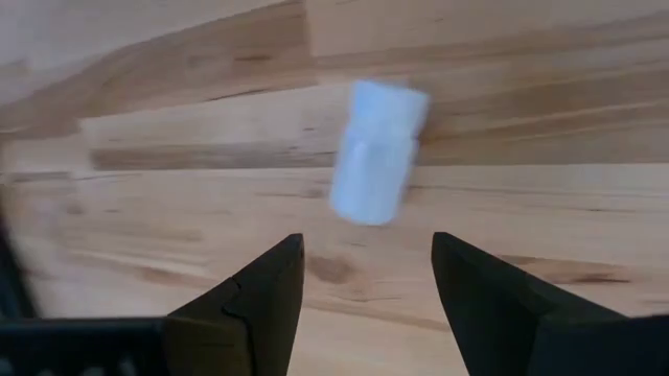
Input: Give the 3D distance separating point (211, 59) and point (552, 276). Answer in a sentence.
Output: From point (211, 59) to point (552, 276) it is 21.8 centimetres.
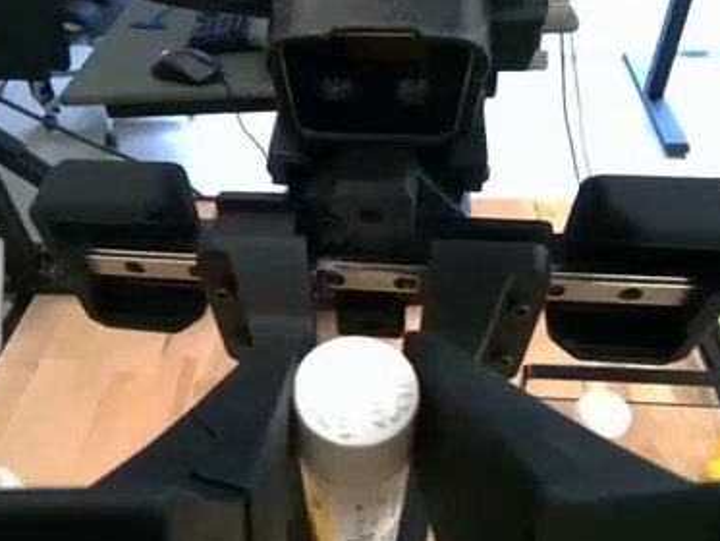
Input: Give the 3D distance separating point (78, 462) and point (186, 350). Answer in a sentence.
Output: From point (78, 462) to point (186, 350) it is 15.2 centimetres.
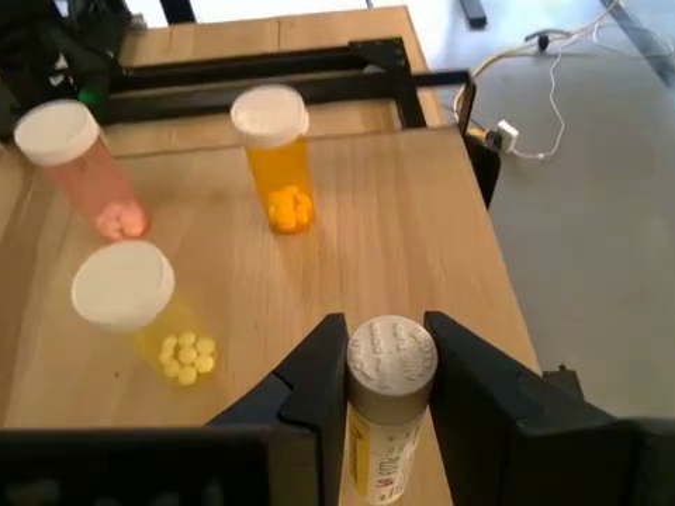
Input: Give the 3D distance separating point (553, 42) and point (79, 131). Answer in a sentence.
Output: From point (553, 42) to point (79, 131) it is 222.1 centimetres.
